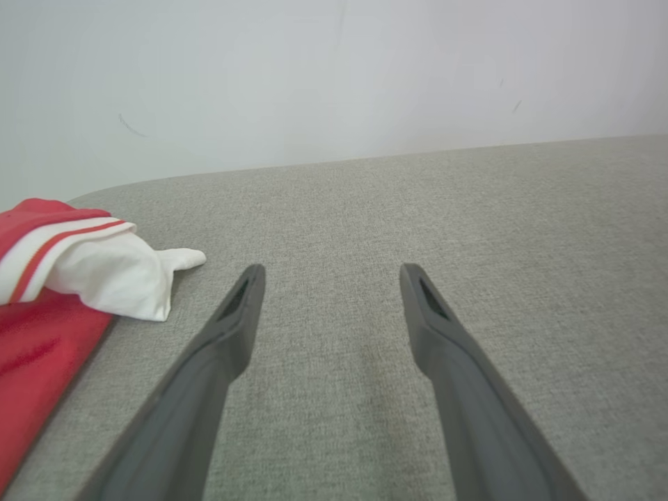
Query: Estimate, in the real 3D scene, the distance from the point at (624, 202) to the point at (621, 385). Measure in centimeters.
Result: about 15.6 centimeters
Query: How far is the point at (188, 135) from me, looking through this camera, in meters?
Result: about 0.467 meters
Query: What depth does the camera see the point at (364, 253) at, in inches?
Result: about 7.9 inches
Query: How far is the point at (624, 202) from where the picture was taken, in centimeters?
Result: about 22.8 centimeters
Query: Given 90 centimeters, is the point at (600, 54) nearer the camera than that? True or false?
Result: true
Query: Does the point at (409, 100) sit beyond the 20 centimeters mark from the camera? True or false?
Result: true
